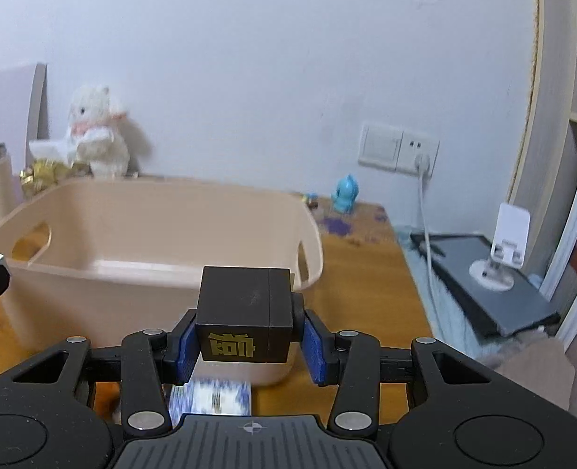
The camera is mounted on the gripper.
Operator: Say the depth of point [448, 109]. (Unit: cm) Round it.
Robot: ~66 cm.
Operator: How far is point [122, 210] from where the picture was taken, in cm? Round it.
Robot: ~40 cm.
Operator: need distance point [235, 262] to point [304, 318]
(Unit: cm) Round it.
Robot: ~31 cm.
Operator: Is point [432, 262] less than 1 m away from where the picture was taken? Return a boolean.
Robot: True
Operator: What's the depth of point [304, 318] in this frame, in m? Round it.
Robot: ~0.13 m.
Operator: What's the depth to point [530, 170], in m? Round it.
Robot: ~0.67 m.
